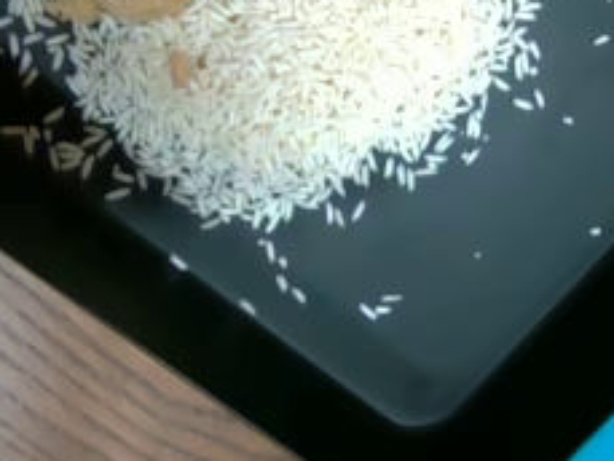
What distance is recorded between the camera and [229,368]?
24.6 centimetres

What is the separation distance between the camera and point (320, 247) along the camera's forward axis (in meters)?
0.258

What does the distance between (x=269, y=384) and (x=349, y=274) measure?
0.039 m

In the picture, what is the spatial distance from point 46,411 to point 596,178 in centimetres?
18.0

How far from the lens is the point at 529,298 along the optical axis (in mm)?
272

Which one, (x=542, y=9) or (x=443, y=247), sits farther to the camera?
(x=443, y=247)

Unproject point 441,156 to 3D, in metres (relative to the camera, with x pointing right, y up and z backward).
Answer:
(0.039, 0.022, -0.251)

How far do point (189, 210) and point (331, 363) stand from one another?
66 mm

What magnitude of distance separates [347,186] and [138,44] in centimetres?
7.1

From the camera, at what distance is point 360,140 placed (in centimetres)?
24.6

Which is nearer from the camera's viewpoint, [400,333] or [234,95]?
[234,95]

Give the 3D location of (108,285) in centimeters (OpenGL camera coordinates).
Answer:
(-5.2, -1.4, -23.4)

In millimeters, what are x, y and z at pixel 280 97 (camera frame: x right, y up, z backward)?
(-7, 37, -238)

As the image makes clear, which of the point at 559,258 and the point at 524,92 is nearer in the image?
the point at 524,92

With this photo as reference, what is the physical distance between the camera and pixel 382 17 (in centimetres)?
23.3

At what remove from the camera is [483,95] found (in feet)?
0.806

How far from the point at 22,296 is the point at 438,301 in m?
0.122

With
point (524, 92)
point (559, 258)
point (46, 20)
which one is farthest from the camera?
point (559, 258)

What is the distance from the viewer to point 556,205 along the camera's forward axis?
0.261 meters

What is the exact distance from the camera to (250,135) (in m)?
0.241

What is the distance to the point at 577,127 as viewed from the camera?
25.3cm

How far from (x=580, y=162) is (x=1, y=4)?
0.554ft

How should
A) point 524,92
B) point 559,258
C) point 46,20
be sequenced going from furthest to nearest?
point 559,258 > point 524,92 > point 46,20
